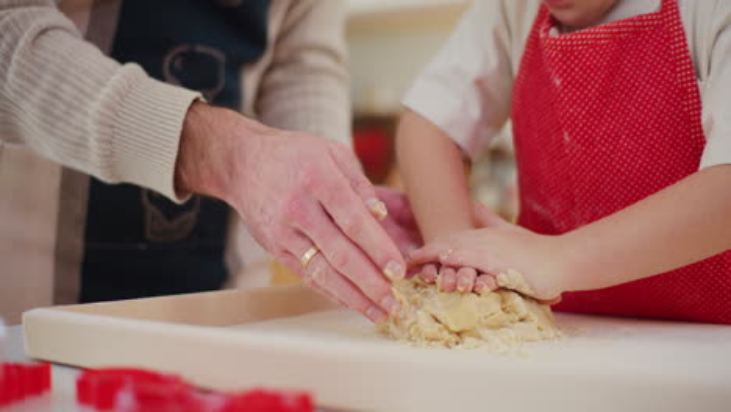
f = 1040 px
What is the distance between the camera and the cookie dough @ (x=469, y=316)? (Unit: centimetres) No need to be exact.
About 87 cm.
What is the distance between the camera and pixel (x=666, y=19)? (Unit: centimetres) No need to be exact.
About 95 cm.
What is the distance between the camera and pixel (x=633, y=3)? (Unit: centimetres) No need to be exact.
About 99 cm.
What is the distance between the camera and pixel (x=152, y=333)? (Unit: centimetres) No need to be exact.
About 77 cm.
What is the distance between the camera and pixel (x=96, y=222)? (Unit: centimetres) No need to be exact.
About 118 cm.
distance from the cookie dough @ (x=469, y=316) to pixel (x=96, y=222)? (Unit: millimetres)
About 505 mm.
